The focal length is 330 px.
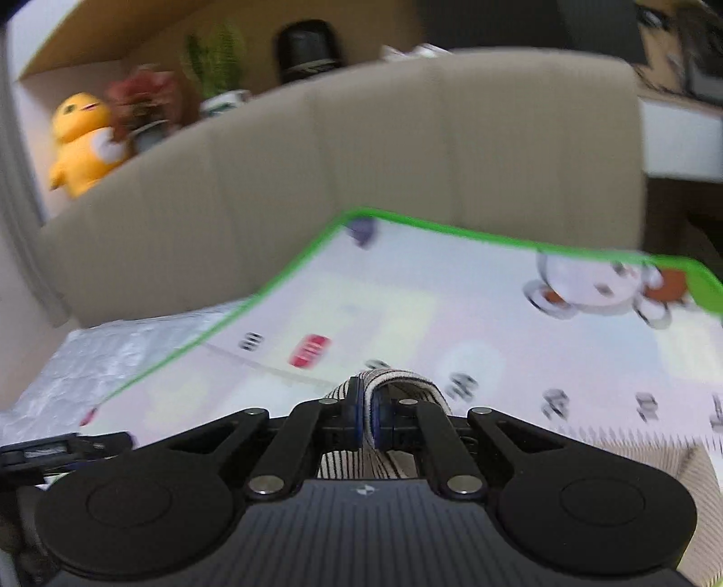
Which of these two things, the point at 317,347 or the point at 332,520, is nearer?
the point at 332,520

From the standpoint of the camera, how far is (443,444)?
7.2cm

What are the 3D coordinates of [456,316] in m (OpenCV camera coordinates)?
(0.113, 0.010, 0.411)

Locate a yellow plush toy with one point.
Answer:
(84, 140)

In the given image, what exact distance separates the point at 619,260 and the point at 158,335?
2.665ft

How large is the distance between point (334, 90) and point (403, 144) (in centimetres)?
13.1

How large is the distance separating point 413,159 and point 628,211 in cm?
37.5

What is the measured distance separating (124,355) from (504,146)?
0.77 m

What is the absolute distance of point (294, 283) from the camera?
51.8 centimetres

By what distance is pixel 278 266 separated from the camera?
1.863 ft

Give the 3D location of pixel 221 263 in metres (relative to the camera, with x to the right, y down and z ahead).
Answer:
(-0.266, -0.084, 0.581)

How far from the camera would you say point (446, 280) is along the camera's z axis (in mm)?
459

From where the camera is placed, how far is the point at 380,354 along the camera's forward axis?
1.298 ft

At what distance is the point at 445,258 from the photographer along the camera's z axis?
1.558 feet

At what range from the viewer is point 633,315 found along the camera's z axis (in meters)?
0.33

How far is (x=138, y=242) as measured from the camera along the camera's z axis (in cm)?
58.3

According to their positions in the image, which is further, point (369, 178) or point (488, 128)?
point (369, 178)

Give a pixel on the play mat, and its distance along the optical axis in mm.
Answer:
(452,289), 447 mm

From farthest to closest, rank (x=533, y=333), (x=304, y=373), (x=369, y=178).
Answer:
(x=369, y=178) → (x=304, y=373) → (x=533, y=333)

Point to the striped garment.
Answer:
(398,384)
